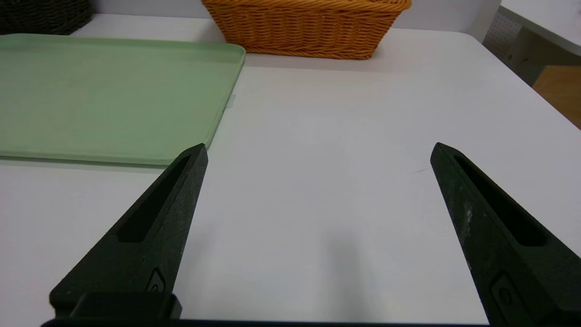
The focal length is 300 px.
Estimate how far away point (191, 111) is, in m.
0.33
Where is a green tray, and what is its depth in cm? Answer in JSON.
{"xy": [104, 96], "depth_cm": 34.7}
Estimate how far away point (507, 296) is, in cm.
7.2
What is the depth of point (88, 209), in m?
0.23
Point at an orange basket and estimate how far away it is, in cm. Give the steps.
Position in the image: (308, 31)
Edge pixels: (220, 29), (388, 29)
Span in the image = 388 - 220 = 168 px
Physical span: about 23.8 cm
Distance = focal length * physical span / span in the image = 300 * 23.8 / 168 = 42.5 cm
